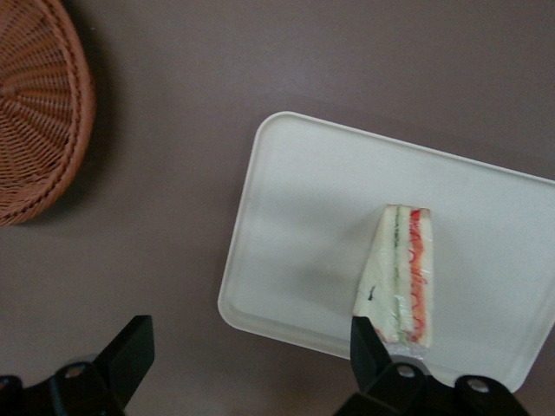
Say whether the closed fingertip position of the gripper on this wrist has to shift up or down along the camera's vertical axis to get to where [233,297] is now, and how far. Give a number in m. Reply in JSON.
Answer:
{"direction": "down", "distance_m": 0.053}

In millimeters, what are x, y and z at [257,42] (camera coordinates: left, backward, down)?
(24, -346, -177)

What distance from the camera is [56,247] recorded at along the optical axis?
42.3cm

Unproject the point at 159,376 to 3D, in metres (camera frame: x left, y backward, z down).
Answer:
(0.164, -0.454, 0.223)

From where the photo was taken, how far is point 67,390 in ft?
0.31

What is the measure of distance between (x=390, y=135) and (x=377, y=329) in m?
0.20

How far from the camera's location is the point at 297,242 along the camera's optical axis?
391 mm

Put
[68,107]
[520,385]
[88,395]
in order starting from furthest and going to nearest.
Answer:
[520,385] > [68,107] > [88,395]

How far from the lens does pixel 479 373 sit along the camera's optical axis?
40.4 centimetres

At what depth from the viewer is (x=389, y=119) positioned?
0.35m

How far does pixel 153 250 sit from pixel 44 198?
0.13 metres

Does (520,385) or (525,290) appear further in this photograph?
(520,385)

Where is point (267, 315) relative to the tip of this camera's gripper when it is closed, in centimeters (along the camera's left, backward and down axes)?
(0.3, -25.3, 7.5)

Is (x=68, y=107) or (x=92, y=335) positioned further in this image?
(x=92, y=335)

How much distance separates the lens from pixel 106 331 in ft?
1.46

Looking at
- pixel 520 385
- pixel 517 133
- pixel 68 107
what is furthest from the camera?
pixel 520 385

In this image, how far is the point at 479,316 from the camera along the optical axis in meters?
0.39

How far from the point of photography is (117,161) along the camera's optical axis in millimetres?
389

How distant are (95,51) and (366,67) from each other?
0.951ft

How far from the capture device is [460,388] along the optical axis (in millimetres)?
95

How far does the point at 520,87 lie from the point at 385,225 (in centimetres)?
19.0

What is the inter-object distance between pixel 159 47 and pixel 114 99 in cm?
7.6

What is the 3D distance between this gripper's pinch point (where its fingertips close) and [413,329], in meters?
0.19

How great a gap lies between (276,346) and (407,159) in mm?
275

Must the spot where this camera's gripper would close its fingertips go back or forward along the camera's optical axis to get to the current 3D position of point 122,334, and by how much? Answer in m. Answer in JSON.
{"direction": "back", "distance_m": 0.036}

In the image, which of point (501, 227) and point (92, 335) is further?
point (92, 335)

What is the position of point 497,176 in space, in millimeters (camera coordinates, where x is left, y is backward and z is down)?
(-229, -352, -38)
